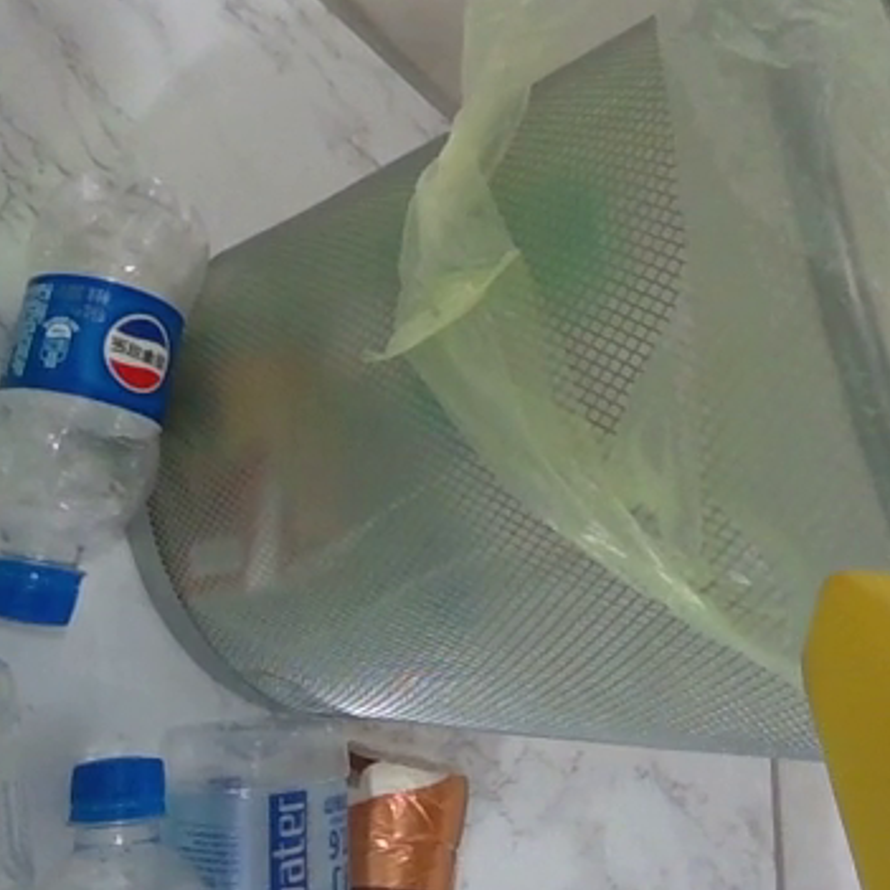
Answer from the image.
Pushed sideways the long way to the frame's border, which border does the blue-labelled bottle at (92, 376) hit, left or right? right
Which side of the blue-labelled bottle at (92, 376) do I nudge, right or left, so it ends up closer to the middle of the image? left
